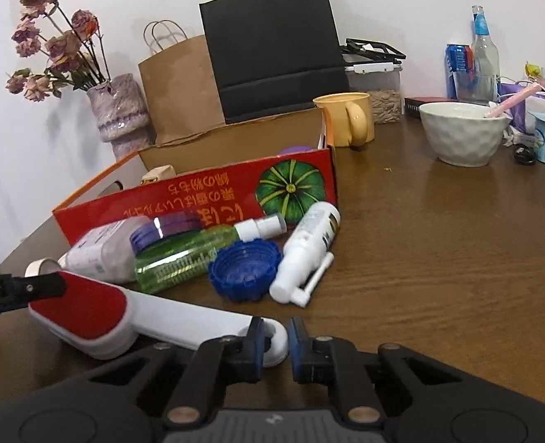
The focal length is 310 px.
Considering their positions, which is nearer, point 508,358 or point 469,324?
point 508,358

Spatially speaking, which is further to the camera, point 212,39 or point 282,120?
point 212,39

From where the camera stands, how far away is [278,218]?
259 mm

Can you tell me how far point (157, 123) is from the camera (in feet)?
2.292

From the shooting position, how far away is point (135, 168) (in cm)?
48.4

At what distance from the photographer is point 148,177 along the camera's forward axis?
0.455 meters

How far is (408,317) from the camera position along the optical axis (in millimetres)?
163

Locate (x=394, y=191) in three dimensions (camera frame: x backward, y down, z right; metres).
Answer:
(-0.305, -0.034, 0.127)

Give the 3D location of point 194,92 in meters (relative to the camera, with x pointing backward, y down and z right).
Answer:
(-0.626, -0.288, -0.171)

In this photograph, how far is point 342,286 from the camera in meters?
0.201

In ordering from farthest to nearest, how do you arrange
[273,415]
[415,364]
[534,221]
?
[534,221]
[415,364]
[273,415]

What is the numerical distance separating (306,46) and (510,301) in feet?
1.745

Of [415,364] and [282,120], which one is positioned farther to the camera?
[282,120]

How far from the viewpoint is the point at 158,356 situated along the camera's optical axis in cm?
7.8

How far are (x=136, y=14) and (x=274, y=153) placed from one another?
57.0 centimetres

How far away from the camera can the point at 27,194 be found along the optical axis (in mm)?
957

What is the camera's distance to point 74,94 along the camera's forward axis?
0.734m

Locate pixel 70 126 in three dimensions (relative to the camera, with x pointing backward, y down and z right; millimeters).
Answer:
(-790, -317, -635)

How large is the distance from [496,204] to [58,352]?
16.71 inches

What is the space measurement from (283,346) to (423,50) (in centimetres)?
70.0

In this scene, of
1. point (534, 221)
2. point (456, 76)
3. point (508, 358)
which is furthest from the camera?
point (456, 76)

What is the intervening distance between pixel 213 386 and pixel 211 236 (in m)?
0.181

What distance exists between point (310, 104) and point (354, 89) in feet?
0.304
